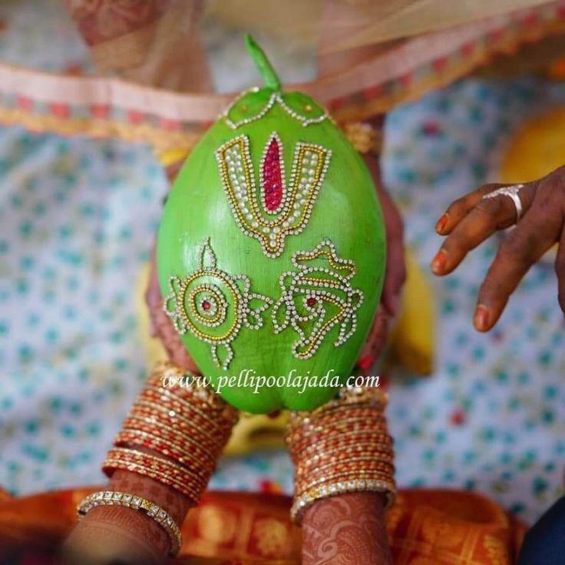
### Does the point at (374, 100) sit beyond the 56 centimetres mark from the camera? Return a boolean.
true

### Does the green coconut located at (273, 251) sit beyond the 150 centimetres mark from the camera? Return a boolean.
false

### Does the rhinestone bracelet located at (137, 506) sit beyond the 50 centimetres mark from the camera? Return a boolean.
true

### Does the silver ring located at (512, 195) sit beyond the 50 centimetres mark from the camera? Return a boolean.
true

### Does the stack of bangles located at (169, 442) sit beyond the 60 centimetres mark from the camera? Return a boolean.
true

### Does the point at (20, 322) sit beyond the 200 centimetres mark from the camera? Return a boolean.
false

